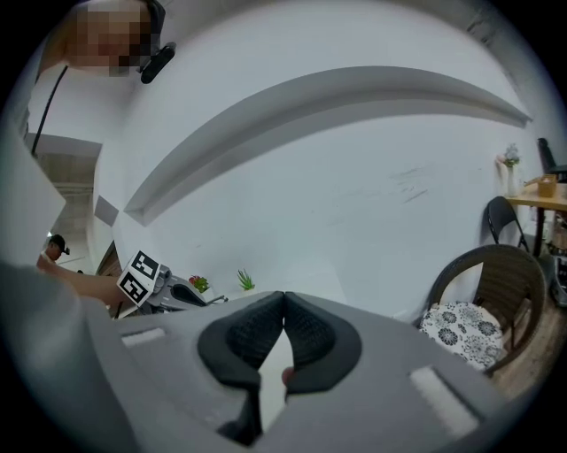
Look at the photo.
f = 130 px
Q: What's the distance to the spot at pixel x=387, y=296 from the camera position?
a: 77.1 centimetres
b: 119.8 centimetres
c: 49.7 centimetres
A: c
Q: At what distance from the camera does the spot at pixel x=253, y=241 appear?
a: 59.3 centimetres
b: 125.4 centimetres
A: a
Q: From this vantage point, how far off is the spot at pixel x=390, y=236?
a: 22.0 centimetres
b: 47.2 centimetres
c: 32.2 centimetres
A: b
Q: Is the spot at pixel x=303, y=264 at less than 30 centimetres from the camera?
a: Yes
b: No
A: b
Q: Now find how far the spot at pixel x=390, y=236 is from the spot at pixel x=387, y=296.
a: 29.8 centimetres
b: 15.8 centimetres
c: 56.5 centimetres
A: a
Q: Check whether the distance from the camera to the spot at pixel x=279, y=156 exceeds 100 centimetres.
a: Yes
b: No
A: b
